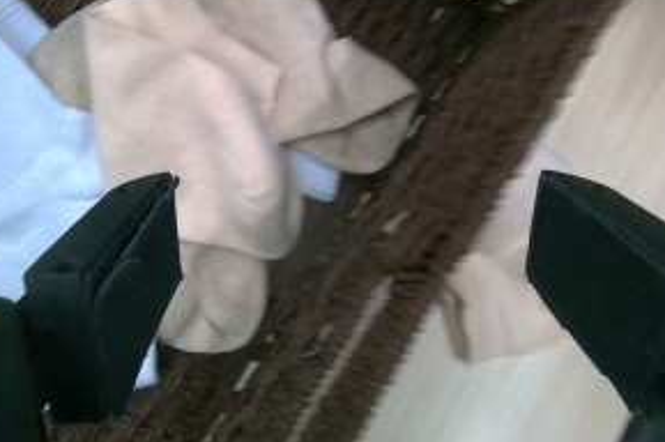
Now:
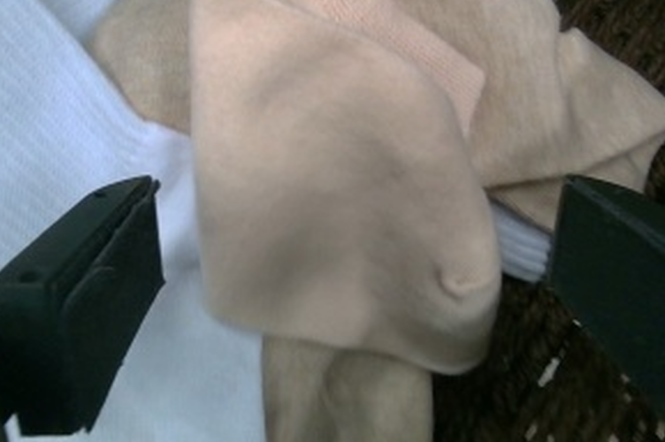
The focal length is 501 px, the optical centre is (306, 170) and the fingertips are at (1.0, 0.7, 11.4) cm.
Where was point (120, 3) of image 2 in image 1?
[51, 34]
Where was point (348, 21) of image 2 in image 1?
[188, 41]
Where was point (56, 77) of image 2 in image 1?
[11, 82]
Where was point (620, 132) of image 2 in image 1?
[369, 101]
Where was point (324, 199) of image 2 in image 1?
[176, 148]
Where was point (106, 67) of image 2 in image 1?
[42, 75]
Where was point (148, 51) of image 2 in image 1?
[67, 64]
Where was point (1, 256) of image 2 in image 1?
out of view
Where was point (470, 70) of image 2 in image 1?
[269, 67]
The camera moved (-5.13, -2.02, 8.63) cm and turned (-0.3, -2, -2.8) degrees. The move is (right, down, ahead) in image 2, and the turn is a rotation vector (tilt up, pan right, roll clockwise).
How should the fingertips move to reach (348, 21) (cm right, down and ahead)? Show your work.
In image 1: (188, 41)
Lens distortion: small
Without the rotation = (188, 41) rotated by (0.3, 2, 2.8) degrees = (213, 34)
Shift in x = 213 - 348 = -135 px
Pixels from centre = 213 - 306 = -93 px
Depth = (focal length * move right - pixels from centre * move ahead) / shift = (501 * (-5.13) - (-93) * 8.63) / (-135) = (-2570.13 - (-802.59)) / (-135) = -1767.54 / (-135) = 13.1 cm
Right of the camera = (x - centre x) * depth / focal length = (348 - 306) * 13.1 / 501 = 1.1 cm
Down from the camera = (y - centre y) * depth / focal length = (21 - 170) * 13.1 / 501 = -3.9 cm
Offset = (right, down, depth) - fingertips = (1.1, -3.9, 13.1) - (1.0, 0.7, 11.4) = (0.1, -4.6, 1.7) cm
Between the fingers? no
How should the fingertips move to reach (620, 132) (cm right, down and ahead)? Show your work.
In image 1: (369, 101)
Lens distortion: small
Without the rotation = (369, 101) rotated by (0.3, 2, 2.8) degrees = (390, 102)
Shift in x = 390 - 620 = -230 px
Pixels from centre = 390 - 306 = 84 px
Depth = (focal length * move right - pixels from centre * move ahead) / shift = (501 * (-5.13) - 84 * 8.63) / (-230) = (-2570.13 - 724.92) / (-230) = -3295.05 / (-230) = 14.3 cm
Right of the camera = (x - centre x) * depth / focal length = (620 - 306) * 14.3 / 501 = 9.0 cm
Down from the camera = (y - centre y) * depth / focal length = (132 - 170) * 14.3 / 501 = -1.1 cm
Offset = (right, down, depth) - fingertips = (9.0, -1.1, 14.3) - (1.0, 0.7, 11.4) = (8.0, -1.8, 2.9) cm
Between the fingers? no
